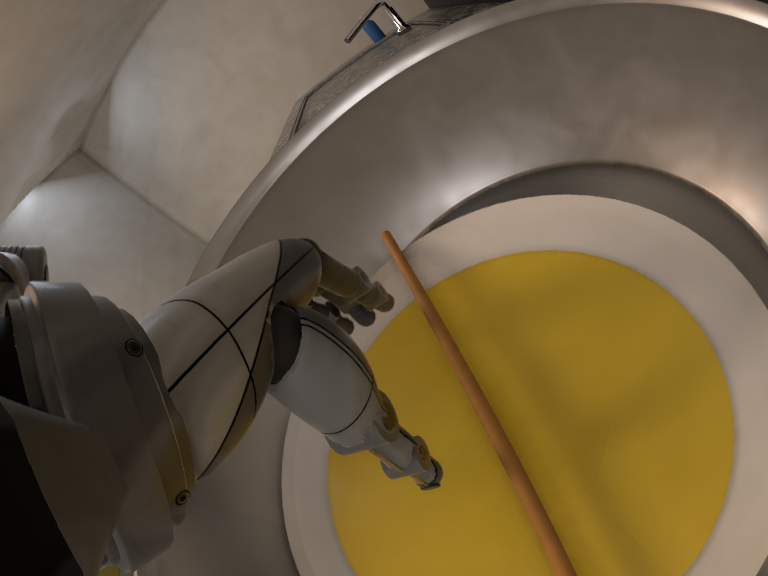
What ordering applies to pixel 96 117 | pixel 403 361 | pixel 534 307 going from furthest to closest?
pixel 96 117 → pixel 403 361 → pixel 534 307

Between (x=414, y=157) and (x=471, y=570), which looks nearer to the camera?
(x=471, y=570)

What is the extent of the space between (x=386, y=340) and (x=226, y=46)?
3.051 metres

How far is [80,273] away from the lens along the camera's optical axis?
1.805m

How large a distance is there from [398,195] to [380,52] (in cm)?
143.5

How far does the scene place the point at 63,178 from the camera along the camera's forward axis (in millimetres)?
1785

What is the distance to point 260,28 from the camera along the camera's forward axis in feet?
6.015

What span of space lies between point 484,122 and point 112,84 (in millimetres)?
3653

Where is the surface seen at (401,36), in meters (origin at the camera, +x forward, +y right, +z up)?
(1.279, 0.095, 1.367)

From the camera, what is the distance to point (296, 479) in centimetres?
23.7

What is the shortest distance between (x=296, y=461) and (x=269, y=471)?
0.038 m

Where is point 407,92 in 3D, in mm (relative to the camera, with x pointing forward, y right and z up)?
(347, 31, 257)

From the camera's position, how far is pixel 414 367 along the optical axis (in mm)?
242

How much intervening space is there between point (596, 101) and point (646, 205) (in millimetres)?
127

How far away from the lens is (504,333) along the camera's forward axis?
210mm

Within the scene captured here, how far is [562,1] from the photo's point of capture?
203 mm

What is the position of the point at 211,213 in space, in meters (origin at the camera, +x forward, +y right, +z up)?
(3.163, -2.034, 0.879)

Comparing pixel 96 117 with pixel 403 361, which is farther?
pixel 96 117

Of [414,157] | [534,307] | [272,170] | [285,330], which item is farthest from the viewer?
[272,170]

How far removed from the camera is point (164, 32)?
1564 mm

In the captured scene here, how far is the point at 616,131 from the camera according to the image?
230mm

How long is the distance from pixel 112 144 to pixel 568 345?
4.027m

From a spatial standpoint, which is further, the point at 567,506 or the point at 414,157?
the point at 414,157
